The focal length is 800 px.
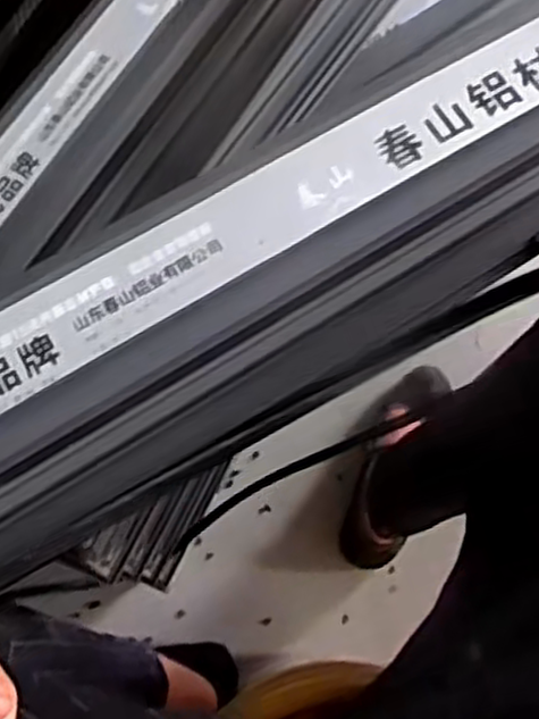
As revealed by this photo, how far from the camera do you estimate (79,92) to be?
346 mm

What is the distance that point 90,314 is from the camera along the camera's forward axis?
0.24 m

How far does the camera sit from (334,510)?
990 millimetres

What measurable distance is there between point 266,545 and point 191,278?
776mm

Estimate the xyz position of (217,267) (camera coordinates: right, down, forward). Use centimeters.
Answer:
(-1.6, -2.9, 24.3)

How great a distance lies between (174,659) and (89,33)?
67.1cm

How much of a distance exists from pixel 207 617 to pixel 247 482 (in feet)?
0.51

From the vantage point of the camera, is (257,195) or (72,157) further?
(72,157)

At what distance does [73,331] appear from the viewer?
23.8 cm

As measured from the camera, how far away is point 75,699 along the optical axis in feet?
1.85

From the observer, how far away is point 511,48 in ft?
0.86

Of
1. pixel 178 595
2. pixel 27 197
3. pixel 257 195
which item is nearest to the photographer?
pixel 257 195

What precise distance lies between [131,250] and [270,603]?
2.578ft

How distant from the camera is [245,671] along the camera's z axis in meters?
0.92

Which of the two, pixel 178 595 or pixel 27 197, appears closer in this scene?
pixel 27 197

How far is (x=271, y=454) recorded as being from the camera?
39.12 inches

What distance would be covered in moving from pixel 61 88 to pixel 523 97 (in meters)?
0.20

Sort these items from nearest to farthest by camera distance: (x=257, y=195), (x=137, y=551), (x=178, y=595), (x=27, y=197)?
(x=257, y=195)
(x=27, y=197)
(x=137, y=551)
(x=178, y=595)

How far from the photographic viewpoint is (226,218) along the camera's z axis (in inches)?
9.68

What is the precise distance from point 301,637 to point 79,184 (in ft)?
2.38

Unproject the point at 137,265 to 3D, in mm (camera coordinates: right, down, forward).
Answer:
(-40, -29, 243)

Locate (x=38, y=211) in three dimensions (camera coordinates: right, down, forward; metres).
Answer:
(-0.100, -0.065, 0.345)
